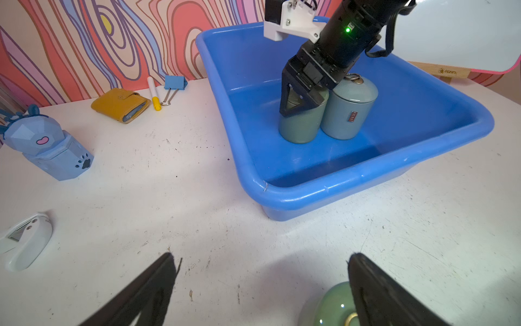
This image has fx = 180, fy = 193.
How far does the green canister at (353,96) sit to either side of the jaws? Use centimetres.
Right by 15.1 centimetres
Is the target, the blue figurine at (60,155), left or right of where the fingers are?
Left
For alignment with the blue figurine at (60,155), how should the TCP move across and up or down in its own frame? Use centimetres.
Left by 31.2 centimetres, down by 3.3 centimetres
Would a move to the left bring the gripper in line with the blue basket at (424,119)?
Nope
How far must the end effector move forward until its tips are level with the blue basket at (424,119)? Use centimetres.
20.8 centimetres
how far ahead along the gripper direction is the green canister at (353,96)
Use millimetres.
247 millimetres
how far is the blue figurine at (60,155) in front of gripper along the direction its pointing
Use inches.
7.6 inches
